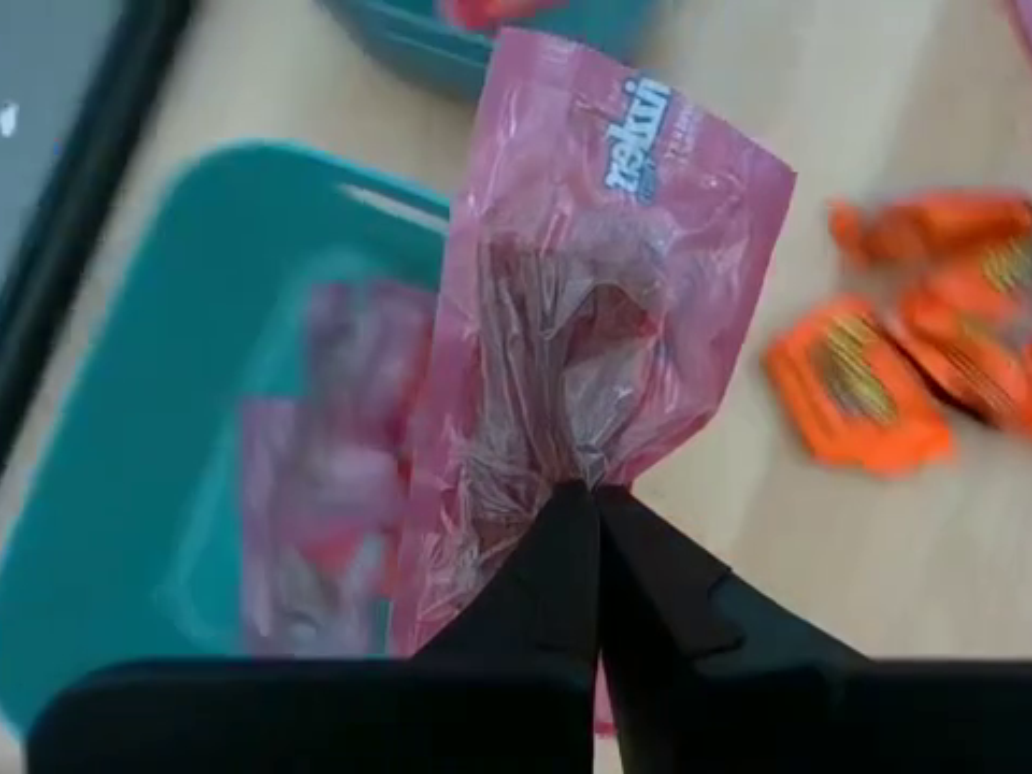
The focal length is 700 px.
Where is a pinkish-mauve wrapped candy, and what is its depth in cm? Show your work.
Pixel: (590, 323)
Opposite edges: (435, 333), (715, 408)
Apparent span = sqrt((715 - 435)**2 + (408 - 333)**2) = 290 px
Real span ~ 5.0 cm
Distance = focal length * real span / apparent span = 700 * 5.0 / 290 = 12.1 cm
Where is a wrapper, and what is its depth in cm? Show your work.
Pixel: (577, 471)
Opposite edges: (433, 334), (716, 409)
Apparent span = sqrt((716 - 433)**2 + (409 - 334)**2) = 293 px
Real span ~ 5.0 cm
Distance = focal length * real span / apparent span = 700 * 5.0 / 293 = 11.9 cm
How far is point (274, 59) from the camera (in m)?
0.31
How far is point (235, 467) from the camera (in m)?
0.29
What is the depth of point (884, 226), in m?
0.27
